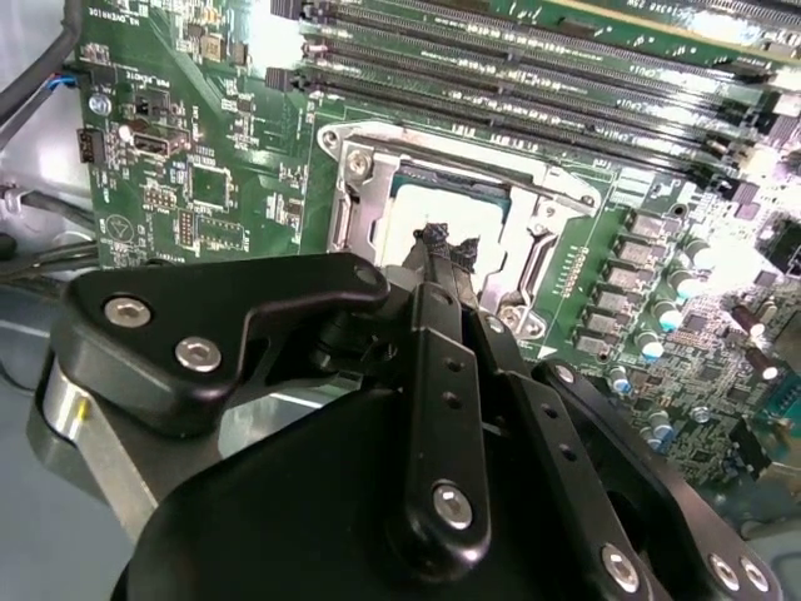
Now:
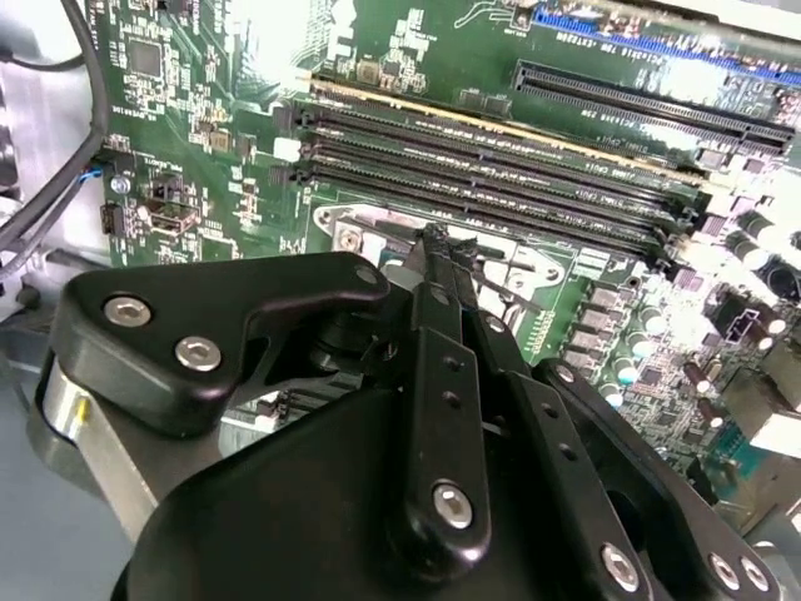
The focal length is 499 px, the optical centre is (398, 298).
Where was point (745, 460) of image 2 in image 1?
[797, 419]
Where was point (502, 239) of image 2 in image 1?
[531, 161]
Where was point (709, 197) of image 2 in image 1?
[776, 97]
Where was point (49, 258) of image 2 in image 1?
[24, 200]
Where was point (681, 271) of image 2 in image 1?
[741, 186]
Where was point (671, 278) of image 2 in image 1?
[729, 196]
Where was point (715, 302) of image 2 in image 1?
[771, 233]
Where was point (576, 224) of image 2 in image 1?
[616, 141]
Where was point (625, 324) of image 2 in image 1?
[667, 261]
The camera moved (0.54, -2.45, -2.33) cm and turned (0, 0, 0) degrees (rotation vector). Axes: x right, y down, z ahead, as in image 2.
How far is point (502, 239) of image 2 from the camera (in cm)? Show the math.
Same point in image 1: (531, 161)
Lens distortion: small
Corrected for the turn = (531, 161) rotated by (0, 0, 0) degrees = (531, 161)
Parallax in y = 161 − 239 = -78 px
Pixels from centre = 161 − 298 = -137 px
Depth = (focal length × move down − pixels from centre × move ahead) / parallax = (499 × (-2.45) − (-137) × (-2.33)) / (-78) = (-1222.55 − 319.21) / (-78) = -1541.76 / (-78) = 19.8 cm
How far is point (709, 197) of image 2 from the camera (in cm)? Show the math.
Same point in image 1: (776, 97)
Lens distortion: small
Corrected for the turn = (776, 97) rotated by (0, 0, 0) degrees = (776, 97)
Parallax in y = 97 − 197 = -100 px
Pixels from centre = 97 − 298 = -201 px
Depth = (focal length × move down − pixels from centre × move ahead) / parallax = (499 × (-2.45) − (-201) × (-2.33)) / (-100) = (-1222.55 − 468.33) / (-100) = -1690.88 / (-100) = 16.9 cm
